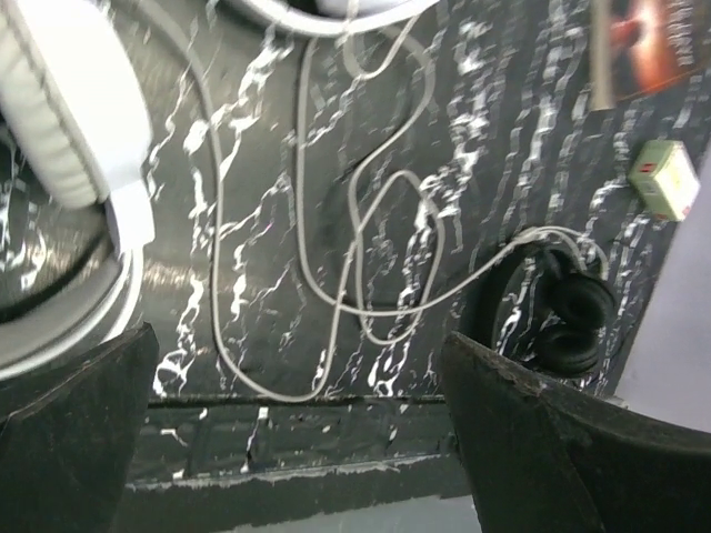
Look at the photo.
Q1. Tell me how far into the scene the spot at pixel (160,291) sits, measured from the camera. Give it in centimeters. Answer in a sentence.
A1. The distance between the lens and the spot at pixel (160,291) is 31.6 centimeters.

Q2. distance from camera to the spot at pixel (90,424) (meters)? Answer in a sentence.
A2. The distance from the camera to the spot at pixel (90,424) is 0.097 meters.

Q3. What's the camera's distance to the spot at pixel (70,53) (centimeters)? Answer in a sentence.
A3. The distance from the camera to the spot at pixel (70,53) is 17.7 centimeters.

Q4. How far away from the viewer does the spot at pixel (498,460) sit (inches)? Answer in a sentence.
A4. Looking through the camera, the spot at pixel (498,460) is about 4.2 inches away.

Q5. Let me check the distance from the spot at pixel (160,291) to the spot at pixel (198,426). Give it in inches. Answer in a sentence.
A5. distance from the spot at pixel (160,291) to the spot at pixel (198,426) is roughly 4.7 inches

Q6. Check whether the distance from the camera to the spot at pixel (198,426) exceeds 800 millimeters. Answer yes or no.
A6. No.

